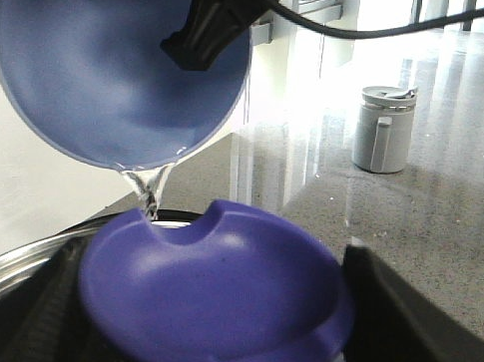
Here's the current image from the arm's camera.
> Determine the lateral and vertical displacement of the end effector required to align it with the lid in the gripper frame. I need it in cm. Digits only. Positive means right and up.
(-0.2, -0.4)
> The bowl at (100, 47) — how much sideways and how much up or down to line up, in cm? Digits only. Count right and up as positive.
(-7.1, 1.6)
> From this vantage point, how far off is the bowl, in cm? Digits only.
30.6
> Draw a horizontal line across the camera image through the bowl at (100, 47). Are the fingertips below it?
yes
